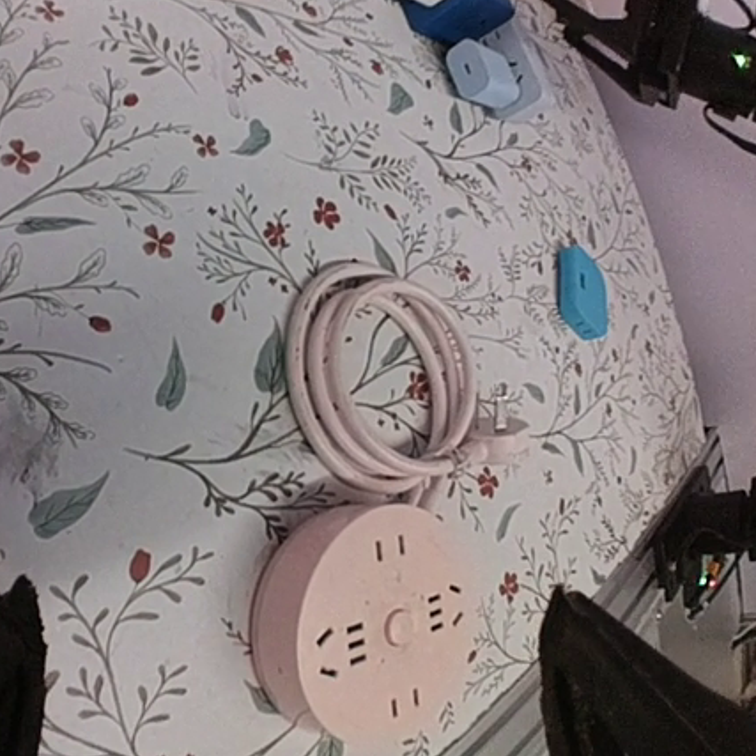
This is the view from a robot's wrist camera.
In a 180-degree rotated copy of this photo, is the gripper to the left of the blue cube socket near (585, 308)?
=> No
Splitting the image down the middle and listing items per half, on which half's list, right or left, does the blue cube socket appear?
=> Right
